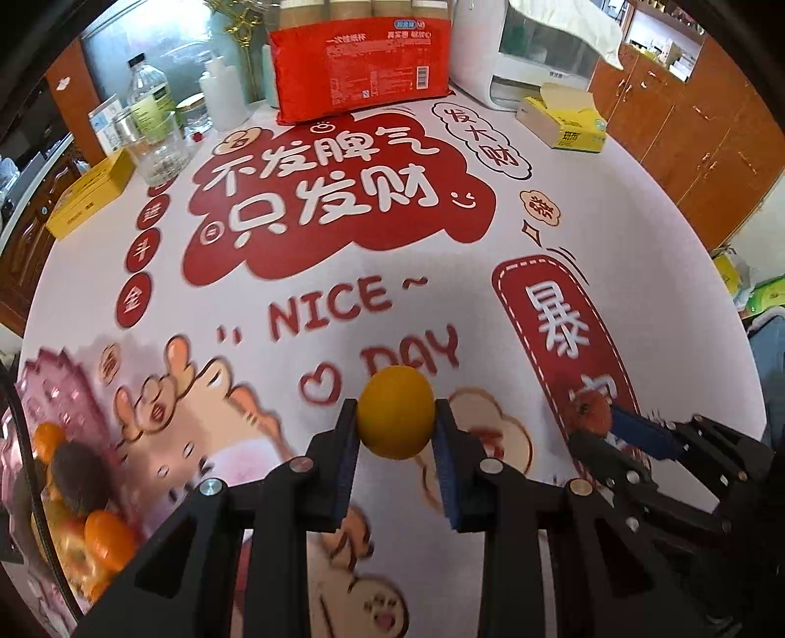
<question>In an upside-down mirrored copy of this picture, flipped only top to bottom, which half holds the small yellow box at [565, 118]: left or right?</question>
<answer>right</answer>
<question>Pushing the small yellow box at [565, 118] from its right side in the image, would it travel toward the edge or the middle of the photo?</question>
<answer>the middle</answer>
